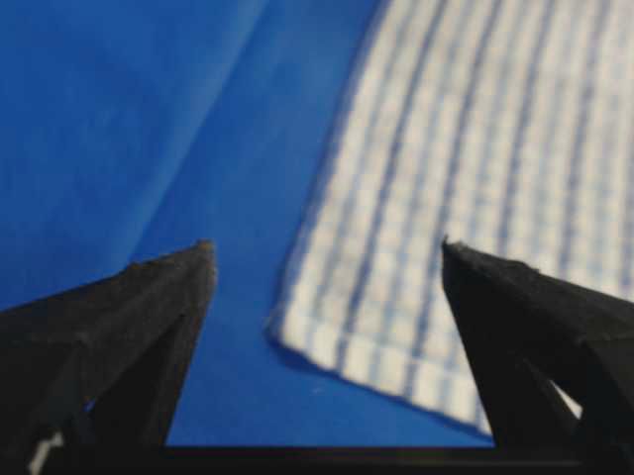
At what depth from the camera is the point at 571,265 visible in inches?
10.80

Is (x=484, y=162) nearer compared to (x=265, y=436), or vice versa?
(x=265, y=436)

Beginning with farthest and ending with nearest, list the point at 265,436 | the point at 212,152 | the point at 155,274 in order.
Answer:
the point at 212,152 → the point at 265,436 → the point at 155,274

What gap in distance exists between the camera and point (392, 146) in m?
0.296

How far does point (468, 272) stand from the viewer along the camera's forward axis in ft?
0.451

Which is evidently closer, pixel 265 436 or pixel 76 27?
pixel 265 436

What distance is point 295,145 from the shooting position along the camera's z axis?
0.294 metres

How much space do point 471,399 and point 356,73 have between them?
166 mm

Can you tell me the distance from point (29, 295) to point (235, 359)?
0.087 m

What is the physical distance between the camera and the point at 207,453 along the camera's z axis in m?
0.074

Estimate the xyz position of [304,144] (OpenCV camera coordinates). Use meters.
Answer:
(-0.001, -0.041, 0.295)

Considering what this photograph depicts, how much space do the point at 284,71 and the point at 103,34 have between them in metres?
0.093

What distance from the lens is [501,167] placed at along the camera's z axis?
0.294m

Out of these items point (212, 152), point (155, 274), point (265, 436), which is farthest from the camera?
point (212, 152)

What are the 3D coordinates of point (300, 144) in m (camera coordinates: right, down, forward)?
(-0.003, -0.041, 0.295)

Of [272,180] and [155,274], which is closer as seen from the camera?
[155,274]

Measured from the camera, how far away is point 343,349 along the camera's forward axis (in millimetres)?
250

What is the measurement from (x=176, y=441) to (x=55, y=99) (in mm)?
168

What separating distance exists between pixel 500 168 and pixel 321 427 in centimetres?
14.6

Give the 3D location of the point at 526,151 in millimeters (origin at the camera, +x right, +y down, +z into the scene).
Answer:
(104, -39, 298)

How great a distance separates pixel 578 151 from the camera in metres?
0.300

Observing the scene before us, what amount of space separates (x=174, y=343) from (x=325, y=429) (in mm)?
119

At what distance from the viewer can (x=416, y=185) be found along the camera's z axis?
0.941ft
